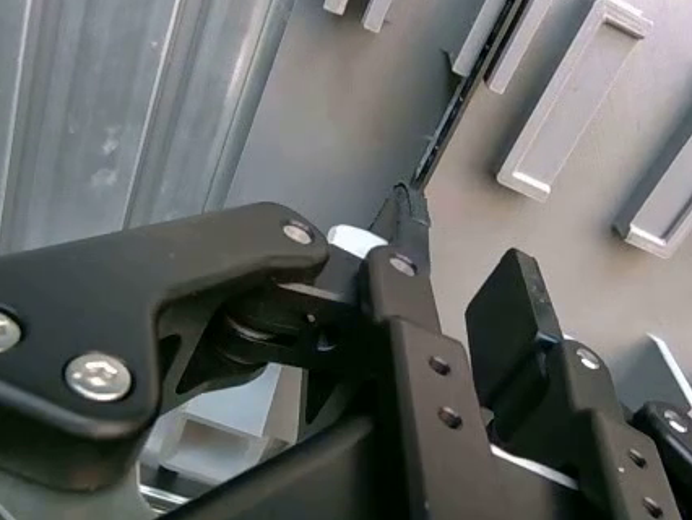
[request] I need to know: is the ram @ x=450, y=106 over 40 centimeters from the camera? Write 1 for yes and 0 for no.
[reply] 0
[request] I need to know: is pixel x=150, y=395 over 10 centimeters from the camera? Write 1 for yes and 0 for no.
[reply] 0
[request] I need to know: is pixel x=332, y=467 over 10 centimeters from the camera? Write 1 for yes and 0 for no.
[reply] 0
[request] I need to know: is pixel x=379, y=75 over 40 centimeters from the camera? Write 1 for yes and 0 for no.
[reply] 0
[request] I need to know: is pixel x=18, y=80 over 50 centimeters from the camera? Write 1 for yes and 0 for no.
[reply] 0
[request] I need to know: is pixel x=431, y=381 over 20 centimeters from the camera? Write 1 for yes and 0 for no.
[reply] 0
